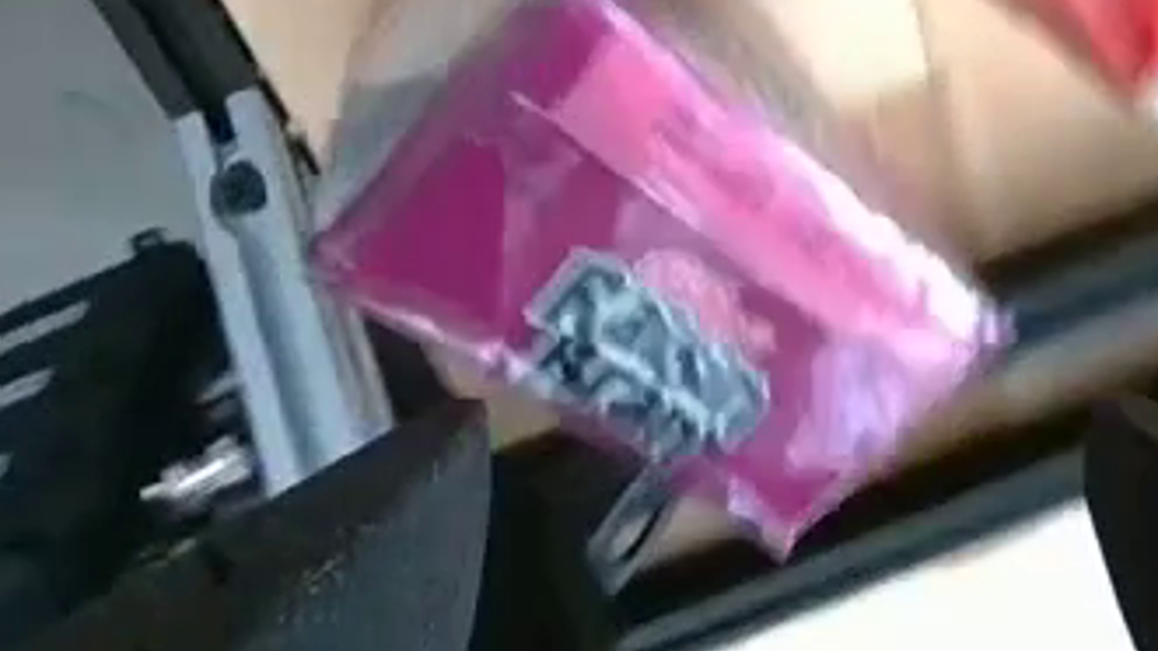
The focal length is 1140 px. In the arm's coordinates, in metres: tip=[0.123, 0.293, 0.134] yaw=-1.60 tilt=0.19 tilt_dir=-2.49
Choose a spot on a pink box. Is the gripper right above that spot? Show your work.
Pink box: pixel (641, 299)
Spot straight below the gripper: (783, 345)
Gap right in the image ≈ -0.015 m
Gap up in the image ≈ 0.008 m
Image right, in the arm's axes = (cos(yaw), sin(yaw)) = (cos(-1.60), sin(-1.60)) = (-0.029, -1.000)
Image up, in the arm's axes = (-sin(yaw), cos(yaw)) = (1.000, -0.029)
Move = gap right × image right + gap up × image up = -0.015 × (-0.029, -1.000) + 0.008 × (1.000, -0.029) = (0.008, 0.015) m
Goal = tip + move = (0.123, 0.293) + (0.008, 0.015) = (0.131, 0.308) m
Distance to move = √(0.008² + 0.015²) = 0.017 m
Lined up (within 0.02 m)? 0.017 < 0.02, so yes
